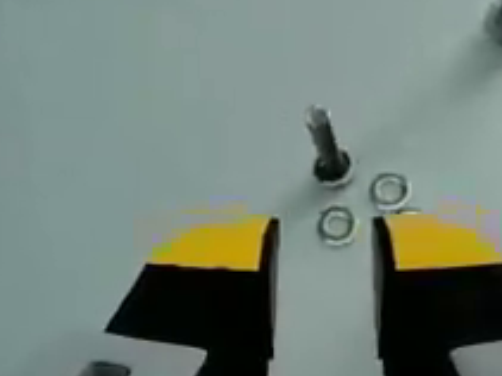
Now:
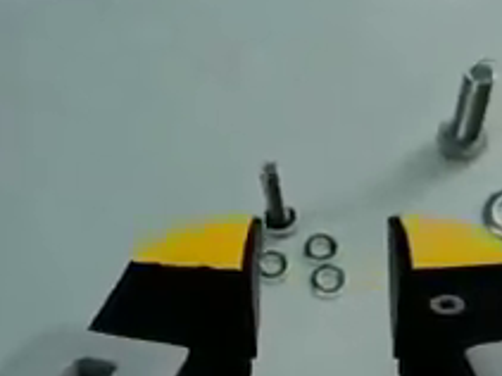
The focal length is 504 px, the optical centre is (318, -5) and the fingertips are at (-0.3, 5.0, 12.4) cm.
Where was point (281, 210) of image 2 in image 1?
[336, 157]
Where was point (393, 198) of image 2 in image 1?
[451, 108]
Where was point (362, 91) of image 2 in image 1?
out of view
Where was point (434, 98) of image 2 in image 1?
out of view
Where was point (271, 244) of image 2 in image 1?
[330, 200]
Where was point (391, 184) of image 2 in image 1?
[445, 91]
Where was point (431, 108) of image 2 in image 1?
out of view
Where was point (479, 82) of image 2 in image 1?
out of view
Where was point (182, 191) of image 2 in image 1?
[208, 157]
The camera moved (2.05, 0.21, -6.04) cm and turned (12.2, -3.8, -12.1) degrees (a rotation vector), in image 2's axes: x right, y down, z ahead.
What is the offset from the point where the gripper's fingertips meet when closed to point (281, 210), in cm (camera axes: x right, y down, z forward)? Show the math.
Same point in image 1: (336, 157)
Lens distortion: too large to triangulate
Estimated depth ≈ 26.1 cm
Right of the camera ≈ -2.0 cm
Down from the camera ≈ 11.9 cm
Offset = (right, down, depth) - fingertips = (-2.0, 11.9, 26.1) - (-0.3, 5.0, 12.4) = (-1.7, 6.9, 13.7) cm
Between the fingers? no
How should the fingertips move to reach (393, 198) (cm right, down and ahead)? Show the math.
Same point in image 1: (451, 108)
Lens distortion: too large to triangulate
Estimated depth ≈ 28.7 cm
Right of the camera ≈ 4.6 cm
Down from the camera ≈ 12.4 cm
Offset = (right, down, depth) - fingertips = (4.6, 12.4, 28.7) - (-0.3, 5.0, 12.4) = (4.9, 7.4, 16.3) cm
Between the fingers? no
